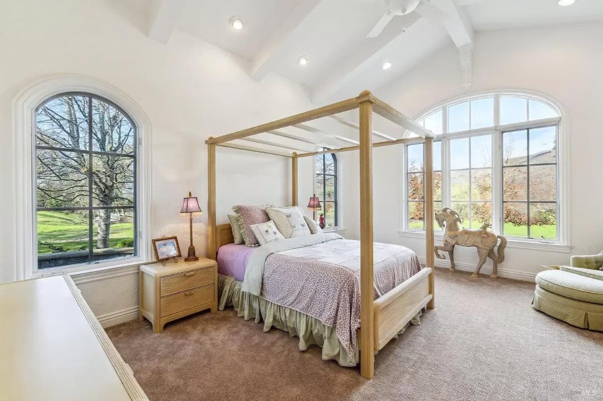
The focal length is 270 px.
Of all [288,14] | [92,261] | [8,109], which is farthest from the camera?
[288,14]

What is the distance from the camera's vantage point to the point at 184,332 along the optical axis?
2.42 m

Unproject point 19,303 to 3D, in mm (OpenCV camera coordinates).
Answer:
(-1431, 525, 1346)

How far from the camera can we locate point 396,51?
4.12m

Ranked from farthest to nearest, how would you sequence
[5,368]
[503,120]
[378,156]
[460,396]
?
[378,156] → [503,120] → [460,396] → [5,368]

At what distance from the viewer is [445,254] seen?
4.51 m

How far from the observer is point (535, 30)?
3.64m

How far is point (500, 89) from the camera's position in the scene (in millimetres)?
3916

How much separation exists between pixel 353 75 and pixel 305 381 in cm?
408

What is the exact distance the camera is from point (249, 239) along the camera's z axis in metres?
3.02

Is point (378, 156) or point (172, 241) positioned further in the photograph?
point (378, 156)

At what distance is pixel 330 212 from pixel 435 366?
335 cm

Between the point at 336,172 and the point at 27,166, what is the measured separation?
4250 millimetres

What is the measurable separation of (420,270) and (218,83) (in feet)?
10.7

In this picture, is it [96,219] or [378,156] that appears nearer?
[96,219]

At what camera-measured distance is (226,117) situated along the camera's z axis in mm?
3480

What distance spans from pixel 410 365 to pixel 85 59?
3.73 m

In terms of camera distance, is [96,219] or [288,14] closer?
[96,219]

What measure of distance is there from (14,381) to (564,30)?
18.8 feet

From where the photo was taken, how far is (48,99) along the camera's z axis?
2.29 metres

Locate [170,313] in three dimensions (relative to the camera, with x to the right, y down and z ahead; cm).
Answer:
(-123, 106, 248)

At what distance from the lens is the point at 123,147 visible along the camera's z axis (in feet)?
8.85

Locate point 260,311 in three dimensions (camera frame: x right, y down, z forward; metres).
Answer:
(-0.41, 1.10, 2.62)
